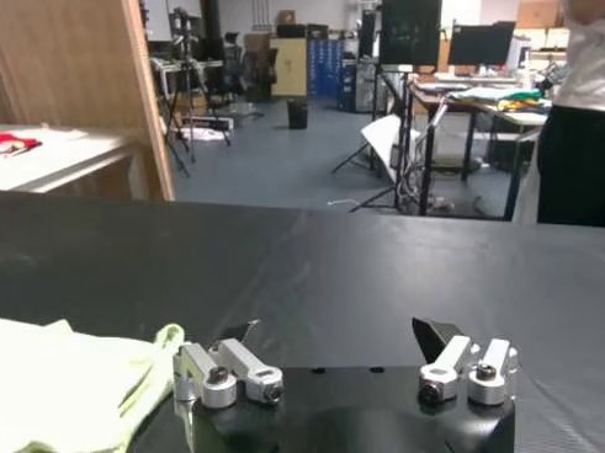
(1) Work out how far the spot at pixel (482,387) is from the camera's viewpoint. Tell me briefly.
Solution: Its depth is about 5.6 inches.
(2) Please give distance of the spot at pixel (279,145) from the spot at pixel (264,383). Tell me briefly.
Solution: approx 175.4 inches
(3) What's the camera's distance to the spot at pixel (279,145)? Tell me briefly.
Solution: It's roughly 177.0 inches from the lens.
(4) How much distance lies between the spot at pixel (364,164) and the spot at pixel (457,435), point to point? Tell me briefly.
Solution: Just about 147.9 inches.
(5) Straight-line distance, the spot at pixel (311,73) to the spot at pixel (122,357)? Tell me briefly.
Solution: Estimated: 273.1 inches.
